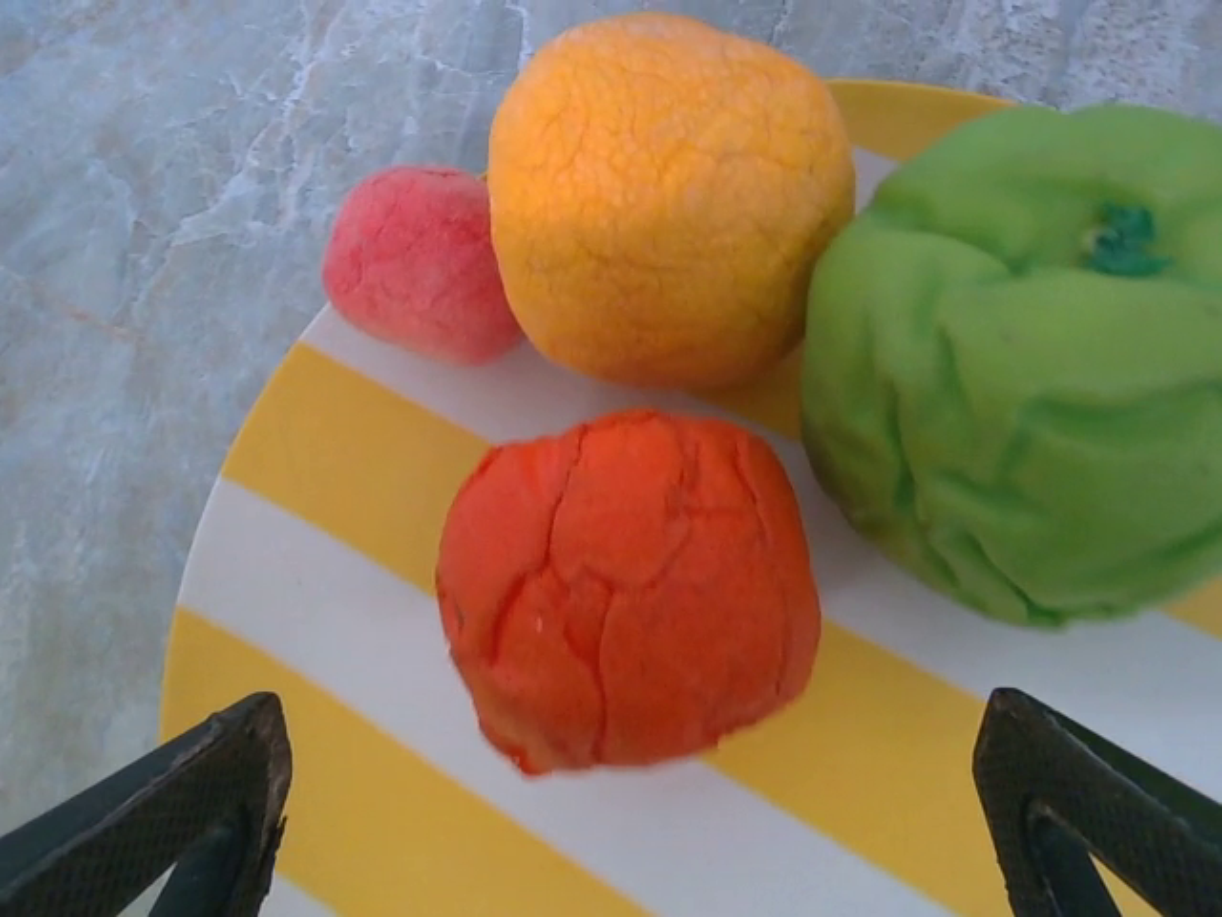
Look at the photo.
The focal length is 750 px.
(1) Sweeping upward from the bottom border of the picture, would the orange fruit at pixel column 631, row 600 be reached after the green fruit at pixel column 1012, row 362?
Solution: No.
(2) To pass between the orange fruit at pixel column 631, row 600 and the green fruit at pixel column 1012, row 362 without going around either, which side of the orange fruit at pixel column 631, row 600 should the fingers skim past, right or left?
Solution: Right.
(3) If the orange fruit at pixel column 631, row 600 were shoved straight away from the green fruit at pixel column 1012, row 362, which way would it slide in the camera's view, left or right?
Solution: Left.
